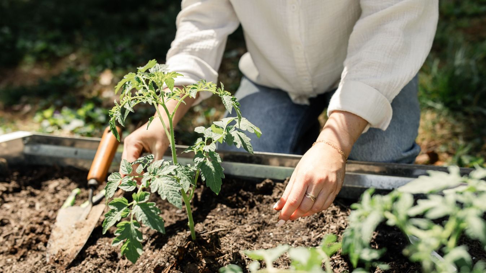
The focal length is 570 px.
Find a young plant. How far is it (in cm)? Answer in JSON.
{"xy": [166, 170], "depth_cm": 76.6}
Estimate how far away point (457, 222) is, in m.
0.60
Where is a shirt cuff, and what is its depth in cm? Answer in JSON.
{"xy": [362, 103], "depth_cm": 92.2}
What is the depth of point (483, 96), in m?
1.43
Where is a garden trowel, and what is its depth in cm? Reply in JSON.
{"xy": [84, 213], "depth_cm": 103.7}
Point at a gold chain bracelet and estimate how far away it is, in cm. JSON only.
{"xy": [334, 147], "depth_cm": 88.0}
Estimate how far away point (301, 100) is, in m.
1.23
